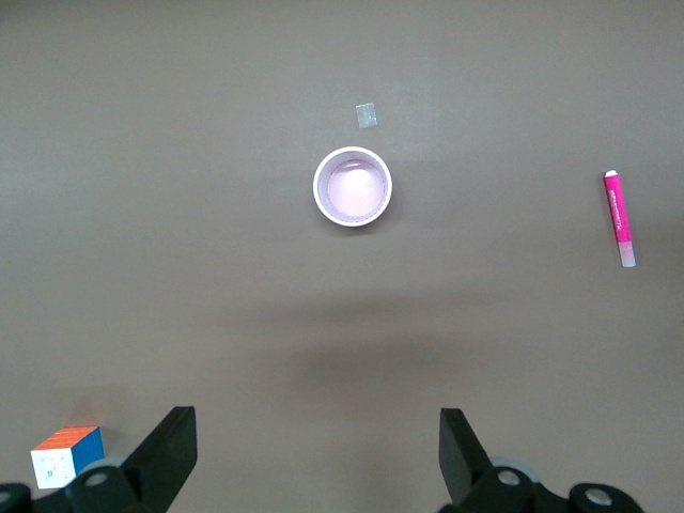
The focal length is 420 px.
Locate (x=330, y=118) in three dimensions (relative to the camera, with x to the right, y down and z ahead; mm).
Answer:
(-20, -192, 556)

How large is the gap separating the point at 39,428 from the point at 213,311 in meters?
0.35

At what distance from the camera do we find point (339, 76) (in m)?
0.55

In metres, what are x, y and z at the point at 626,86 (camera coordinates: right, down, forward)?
(0.364, -0.227, 0.531)

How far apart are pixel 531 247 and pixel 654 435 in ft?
1.08

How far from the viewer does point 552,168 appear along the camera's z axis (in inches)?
21.66

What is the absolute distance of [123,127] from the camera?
573 millimetres

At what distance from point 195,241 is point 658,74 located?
65.4cm

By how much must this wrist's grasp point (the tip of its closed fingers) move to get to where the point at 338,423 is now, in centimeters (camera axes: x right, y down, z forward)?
(0.0, 17.9, 45.0)

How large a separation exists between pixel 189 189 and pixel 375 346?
1.130 ft

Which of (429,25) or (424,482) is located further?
(424,482)

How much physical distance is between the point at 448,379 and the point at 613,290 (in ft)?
0.85

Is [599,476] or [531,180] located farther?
[599,476]

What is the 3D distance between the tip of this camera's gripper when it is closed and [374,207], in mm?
424

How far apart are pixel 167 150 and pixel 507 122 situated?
464 mm

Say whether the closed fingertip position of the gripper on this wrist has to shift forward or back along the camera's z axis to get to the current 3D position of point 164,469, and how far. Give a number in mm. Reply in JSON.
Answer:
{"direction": "back", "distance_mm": 41}

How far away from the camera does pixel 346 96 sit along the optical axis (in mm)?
552

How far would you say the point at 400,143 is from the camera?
0.56m

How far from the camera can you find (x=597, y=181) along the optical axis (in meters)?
0.55

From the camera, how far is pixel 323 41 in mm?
544

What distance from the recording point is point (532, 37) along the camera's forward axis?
52.9 cm

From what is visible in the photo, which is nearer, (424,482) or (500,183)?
(500,183)

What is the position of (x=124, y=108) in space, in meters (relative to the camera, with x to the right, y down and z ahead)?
(-0.306, -0.212, 0.569)

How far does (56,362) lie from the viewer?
626mm

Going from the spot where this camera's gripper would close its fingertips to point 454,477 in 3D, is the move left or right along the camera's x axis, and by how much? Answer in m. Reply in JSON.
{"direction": "right", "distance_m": 0.045}
